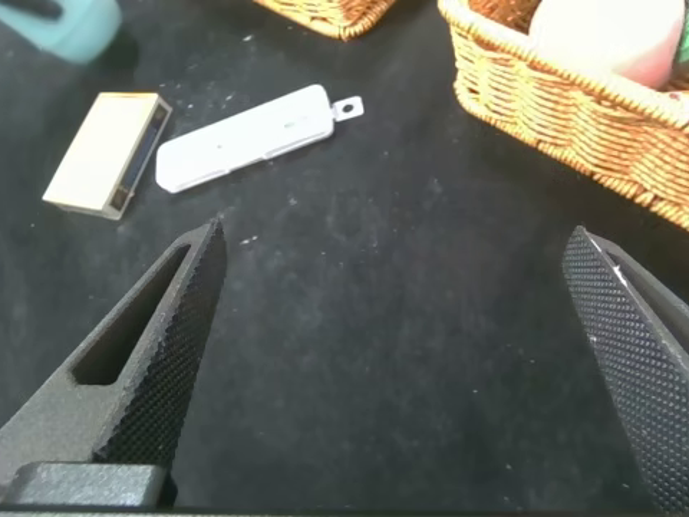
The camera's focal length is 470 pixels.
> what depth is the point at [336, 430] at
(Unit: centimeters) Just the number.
22.4
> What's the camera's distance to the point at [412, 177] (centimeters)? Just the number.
26.6
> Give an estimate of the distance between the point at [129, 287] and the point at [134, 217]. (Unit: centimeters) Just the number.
5.4
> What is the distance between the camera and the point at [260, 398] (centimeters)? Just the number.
24.4
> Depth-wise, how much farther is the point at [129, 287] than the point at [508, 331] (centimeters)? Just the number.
9.1
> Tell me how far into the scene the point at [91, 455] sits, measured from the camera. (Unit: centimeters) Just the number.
6.7
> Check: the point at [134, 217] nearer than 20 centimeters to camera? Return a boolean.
False
